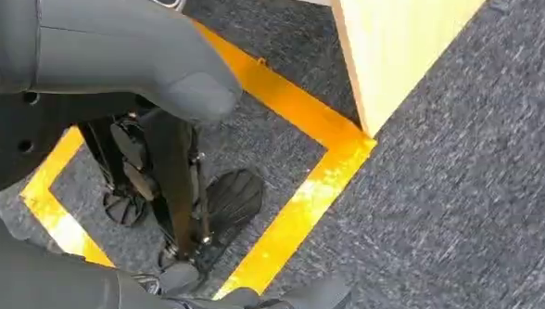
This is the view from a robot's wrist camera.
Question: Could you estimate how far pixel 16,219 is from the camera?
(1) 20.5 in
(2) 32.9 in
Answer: 2

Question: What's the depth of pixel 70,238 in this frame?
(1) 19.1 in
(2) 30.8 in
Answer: 2

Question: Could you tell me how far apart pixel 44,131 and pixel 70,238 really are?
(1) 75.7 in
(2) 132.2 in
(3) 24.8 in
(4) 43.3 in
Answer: 3

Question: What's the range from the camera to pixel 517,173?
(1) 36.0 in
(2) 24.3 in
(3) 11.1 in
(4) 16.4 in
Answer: 2

